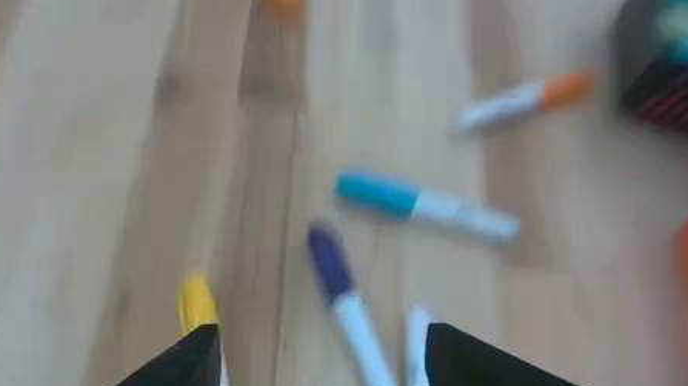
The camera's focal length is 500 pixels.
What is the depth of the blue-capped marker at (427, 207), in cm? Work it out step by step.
Actual size ≈ 8.8 cm
Edge pixels: (337, 180), (515, 233)
Apparent size = √((515 - 337)² + (233 - 180)²) = 186 px
Distance = focal length × actual size / apparent size = 500 × 8.8 / 186 = 23.7 cm
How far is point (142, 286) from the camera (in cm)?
21.9
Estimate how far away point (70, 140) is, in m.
0.250
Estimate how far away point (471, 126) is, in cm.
26.6
